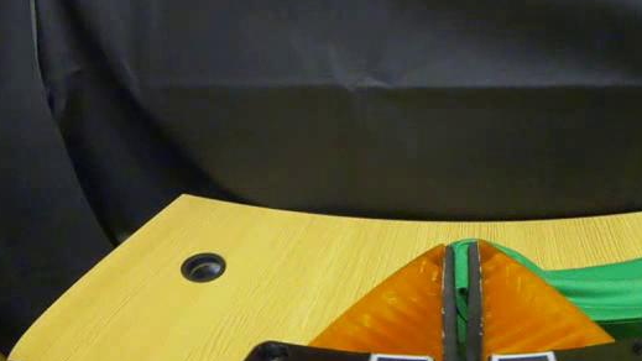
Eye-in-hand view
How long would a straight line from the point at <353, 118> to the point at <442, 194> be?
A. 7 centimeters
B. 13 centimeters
B
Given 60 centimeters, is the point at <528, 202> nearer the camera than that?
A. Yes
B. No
A
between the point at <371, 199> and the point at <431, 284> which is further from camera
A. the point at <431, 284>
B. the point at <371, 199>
B
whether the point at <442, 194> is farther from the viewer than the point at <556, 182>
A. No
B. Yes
B
